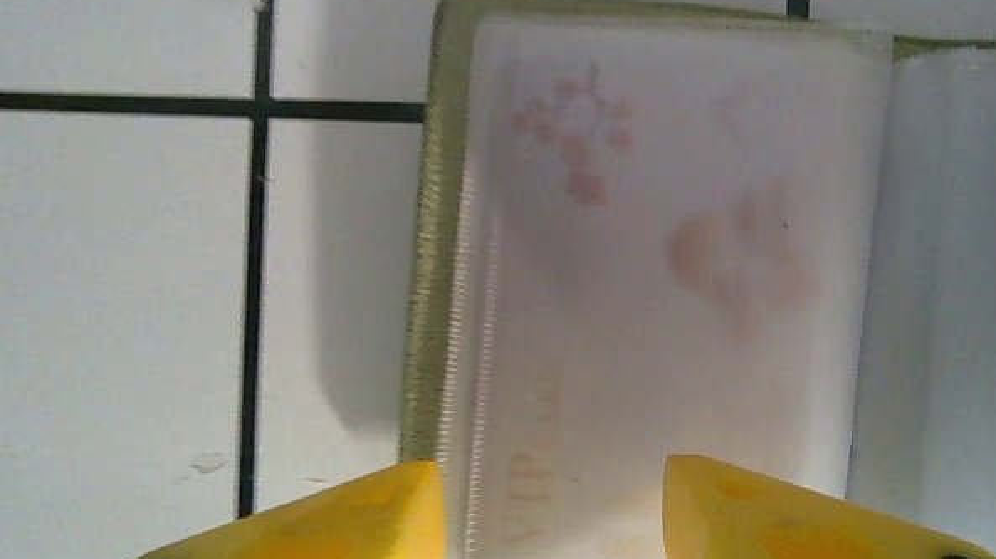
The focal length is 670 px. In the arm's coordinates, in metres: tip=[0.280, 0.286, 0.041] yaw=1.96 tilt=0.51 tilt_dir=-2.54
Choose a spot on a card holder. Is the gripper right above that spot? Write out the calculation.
Card holder: pixel (424, 261)
Spot straight below the gripper: (562, 460)
Error right in the image ≈ -0.025 m
Error up in the image ≈ 0.034 m
Image right, in the arm's axes = (cos(yaw), sin(yaw)) = (cos(1.96), sin(1.96)) = (-0.379, 0.925)
Image up, in the arm's axes = (-sin(yaw), cos(yaw)) = (-0.925, -0.379)
Move = error right · image right + error up · image up = -0.025 · (-0.379, 0.925) + 0.034 · (-0.925, -0.379) = (-0.022, -0.036) m
Target = tip + move = (0.280, 0.286) + (-0.022, -0.036) = (0.258, 0.250) m
Length of the move = √((-0.022)² + (-0.036)²) = 0.042 m
Lined up (within 0.02 m)? 0.042 ≥ 0.02, so no
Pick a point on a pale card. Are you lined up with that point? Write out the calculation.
Pale card: pixel (674, 261)
Spot straight below the gripper: (562, 460)
Error right in the image ≈ 0.020 m
Error up in the image ≈ 0.033 m
Image right, in the arm's axes = (cos(yaw), sin(yaw)) = (cos(1.96), sin(1.96)) = (-0.379, 0.925)
Image up, in the arm's axes = (-sin(yaw), cos(yaw)) = (-0.925, -0.379)
Move = error right · image right + error up · image up = 0.020 · (-0.379, 0.925) + 0.033 · (-0.925, -0.379) = (-0.038, 0.006) m
Target = tip + move = (0.280, 0.286) + (-0.038, 0.006) = (0.242, 0.292) m
Length of the move = √((-0.038)² + 0.006²) = 0.038 m
Lined up (within 0.02 m)? 0.038 ≥ 0.02, so no
